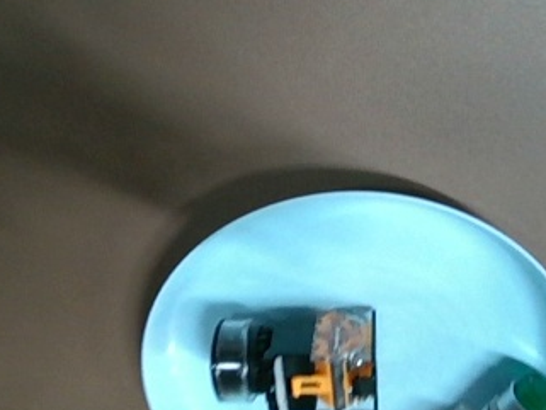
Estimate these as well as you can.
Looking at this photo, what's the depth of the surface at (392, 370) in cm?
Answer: 29.0 centimetres.
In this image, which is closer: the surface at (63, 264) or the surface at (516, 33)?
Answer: The surface at (516, 33).
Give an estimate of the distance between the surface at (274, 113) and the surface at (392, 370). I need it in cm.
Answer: 12.6 centimetres.
